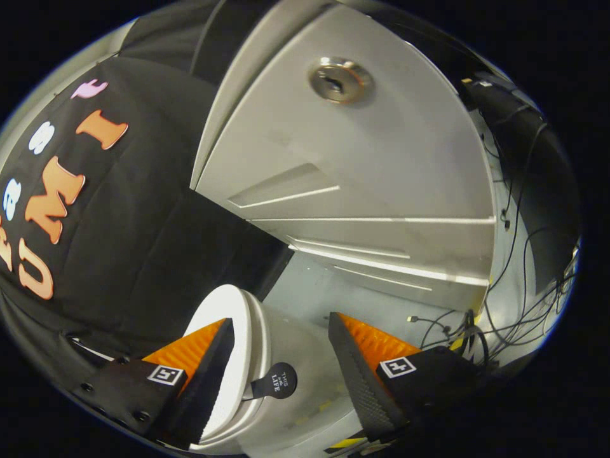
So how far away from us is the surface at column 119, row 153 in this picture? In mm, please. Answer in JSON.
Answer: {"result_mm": 543}
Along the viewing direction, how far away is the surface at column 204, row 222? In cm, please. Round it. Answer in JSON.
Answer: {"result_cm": 84}
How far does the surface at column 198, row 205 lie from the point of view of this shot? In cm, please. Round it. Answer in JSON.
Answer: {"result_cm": 81}
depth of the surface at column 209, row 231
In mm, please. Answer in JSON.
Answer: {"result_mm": 865}
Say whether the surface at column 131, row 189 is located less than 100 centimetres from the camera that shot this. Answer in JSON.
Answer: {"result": true}
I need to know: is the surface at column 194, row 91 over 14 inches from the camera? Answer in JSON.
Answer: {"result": true}
